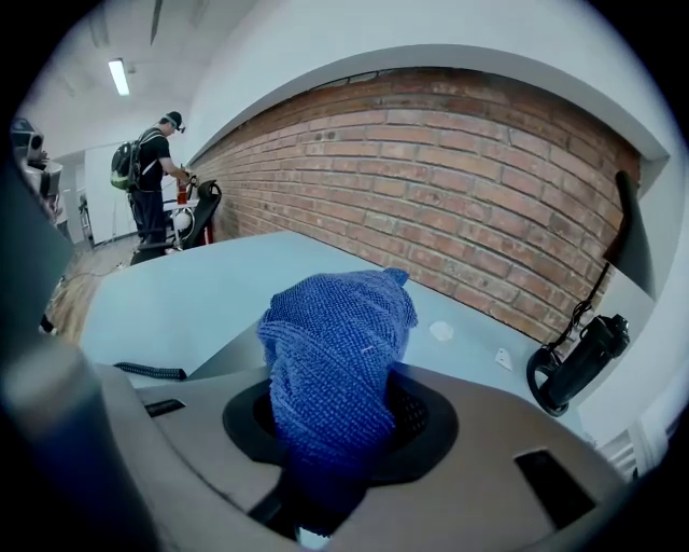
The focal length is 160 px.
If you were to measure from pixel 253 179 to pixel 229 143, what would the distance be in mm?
678

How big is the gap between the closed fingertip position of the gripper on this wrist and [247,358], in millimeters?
81

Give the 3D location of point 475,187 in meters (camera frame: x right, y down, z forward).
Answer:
(0.344, -0.234, 0.333)

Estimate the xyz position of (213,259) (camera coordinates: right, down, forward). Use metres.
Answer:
(-0.403, -0.048, 0.415)

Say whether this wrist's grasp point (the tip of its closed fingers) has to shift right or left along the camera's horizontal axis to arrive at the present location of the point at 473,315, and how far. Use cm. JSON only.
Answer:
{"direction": "right", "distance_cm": 37.0}

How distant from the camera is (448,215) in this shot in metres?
0.399

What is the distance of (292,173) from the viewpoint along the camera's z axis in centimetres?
69.4

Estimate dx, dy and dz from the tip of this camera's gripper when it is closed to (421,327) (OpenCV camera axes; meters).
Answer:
(0.170, 0.059, 0.216)

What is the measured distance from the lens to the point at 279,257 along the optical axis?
0.499 meters

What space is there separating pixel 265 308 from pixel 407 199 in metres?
0.480

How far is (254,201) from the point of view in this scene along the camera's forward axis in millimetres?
956

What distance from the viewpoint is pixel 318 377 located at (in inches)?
2.71

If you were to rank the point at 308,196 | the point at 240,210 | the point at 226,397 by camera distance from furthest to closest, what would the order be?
the point at 240,210 > the point at 308,196 > the point at 226,397

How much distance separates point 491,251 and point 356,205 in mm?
452

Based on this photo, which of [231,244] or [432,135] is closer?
[432,135]

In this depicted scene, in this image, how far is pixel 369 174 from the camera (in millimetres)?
492

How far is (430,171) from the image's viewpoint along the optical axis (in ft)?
1.274

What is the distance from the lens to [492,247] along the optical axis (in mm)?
351

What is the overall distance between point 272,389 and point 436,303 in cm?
44.9

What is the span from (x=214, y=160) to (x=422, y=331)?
2.406 meters

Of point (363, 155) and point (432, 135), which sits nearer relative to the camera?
point (432, 135)

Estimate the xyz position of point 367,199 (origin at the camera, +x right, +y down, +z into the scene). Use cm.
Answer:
(7.5, -25.8, 52.7)

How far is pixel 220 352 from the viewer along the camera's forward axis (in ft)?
0.395

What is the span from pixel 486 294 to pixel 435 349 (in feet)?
0.931

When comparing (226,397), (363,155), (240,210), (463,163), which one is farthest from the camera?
(240,210)

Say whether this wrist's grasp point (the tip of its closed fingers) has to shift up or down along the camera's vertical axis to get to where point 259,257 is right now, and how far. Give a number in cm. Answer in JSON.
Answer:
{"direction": "up", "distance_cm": 10.9}
